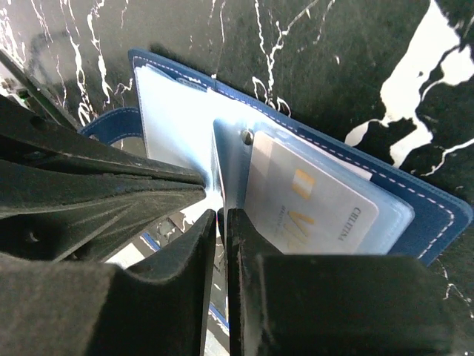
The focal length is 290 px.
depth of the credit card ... 0.117m
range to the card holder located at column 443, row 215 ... 0.084m
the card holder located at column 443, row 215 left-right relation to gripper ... right
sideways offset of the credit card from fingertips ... 0.032m right
